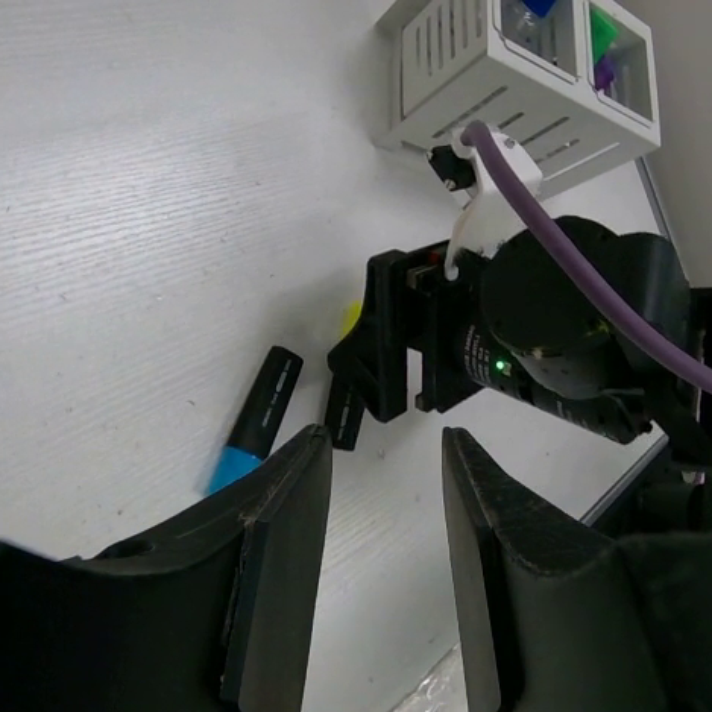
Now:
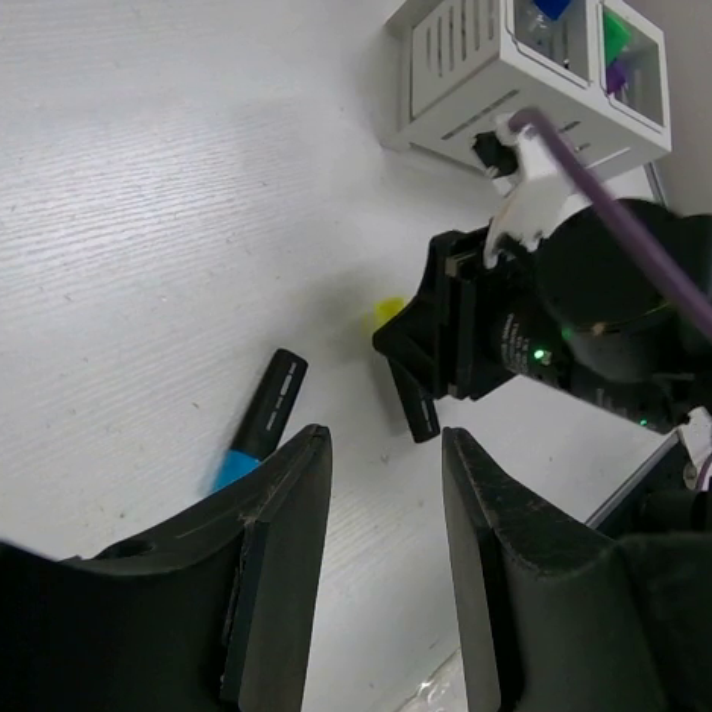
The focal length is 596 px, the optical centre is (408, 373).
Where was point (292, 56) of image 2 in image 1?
[283, 57]
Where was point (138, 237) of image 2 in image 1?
[133, 237]
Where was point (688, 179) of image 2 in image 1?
[680, 175]
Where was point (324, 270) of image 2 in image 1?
[317, 268]
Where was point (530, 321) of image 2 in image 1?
moved
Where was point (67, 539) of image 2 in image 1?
[66, 537]
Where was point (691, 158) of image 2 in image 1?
[682, 154]
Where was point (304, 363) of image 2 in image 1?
[299, 360]
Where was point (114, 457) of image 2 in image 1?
[111, 455]
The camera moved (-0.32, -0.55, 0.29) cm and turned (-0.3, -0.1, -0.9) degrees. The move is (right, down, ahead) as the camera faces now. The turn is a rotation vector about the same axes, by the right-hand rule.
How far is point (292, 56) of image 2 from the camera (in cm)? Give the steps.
In image 1: (283, 57)
Lens distortion: small
With the camera's turn undone = (283, 57) rotated by (0.3, 0.1, 0.9) degrees = (289, 51)
Parallax in y = 51 − 56 = -5 px, too small to triangulate
Depth ≈ 41.8 cm
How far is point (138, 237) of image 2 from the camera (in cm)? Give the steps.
In image 1: (133, 237)
Lens distortion: small
With the camera's turn undone = (133, 237) rotated by (0.3, 0.1, 0.9) degrees = (136, 230)
Parallax in y = 230 − 237 = -7 px, too small to triangulate
Depth ≈ 34.6 cm
